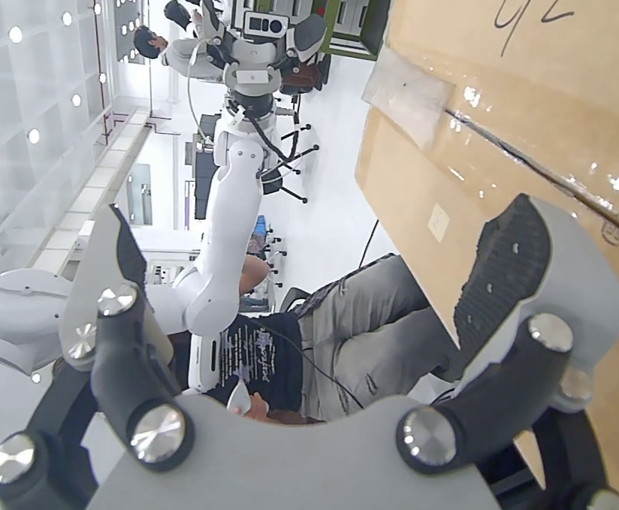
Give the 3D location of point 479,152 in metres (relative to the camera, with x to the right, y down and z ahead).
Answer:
(0.094, -0.056, 0.191)

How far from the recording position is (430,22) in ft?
0.74

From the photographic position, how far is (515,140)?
0.17m

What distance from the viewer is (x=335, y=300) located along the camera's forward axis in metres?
1.07

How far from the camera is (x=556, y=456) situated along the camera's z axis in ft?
0.25

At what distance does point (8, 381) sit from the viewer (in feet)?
1.23

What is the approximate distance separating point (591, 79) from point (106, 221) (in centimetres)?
18.1

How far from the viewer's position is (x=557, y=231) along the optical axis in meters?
0.08

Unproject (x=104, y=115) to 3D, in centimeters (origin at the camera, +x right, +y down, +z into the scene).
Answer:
(-355.6, -233.9, 573.3)

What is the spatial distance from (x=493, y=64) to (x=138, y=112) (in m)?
6.80

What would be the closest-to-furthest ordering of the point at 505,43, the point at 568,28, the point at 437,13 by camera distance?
the point at 568,28 → the point at 505,43 → the point at 437,13

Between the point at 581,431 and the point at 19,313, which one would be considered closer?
the point at 581,431

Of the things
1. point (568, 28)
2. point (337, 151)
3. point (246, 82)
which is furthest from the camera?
point (337, 151)

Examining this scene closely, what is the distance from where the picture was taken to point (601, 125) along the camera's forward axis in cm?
12.4

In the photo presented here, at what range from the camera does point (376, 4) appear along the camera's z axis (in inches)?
62.06

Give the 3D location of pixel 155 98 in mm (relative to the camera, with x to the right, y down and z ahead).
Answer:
(-2605, -2557, 5576)

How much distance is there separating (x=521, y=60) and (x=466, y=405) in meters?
0.17

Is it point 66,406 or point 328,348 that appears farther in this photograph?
point 328,348

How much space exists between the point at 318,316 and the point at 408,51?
2.982 feet

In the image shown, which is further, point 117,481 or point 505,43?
point 505,43

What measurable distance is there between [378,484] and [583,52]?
0.17 m

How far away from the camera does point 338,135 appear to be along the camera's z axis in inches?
103.67

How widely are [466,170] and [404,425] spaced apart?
0.578 feet
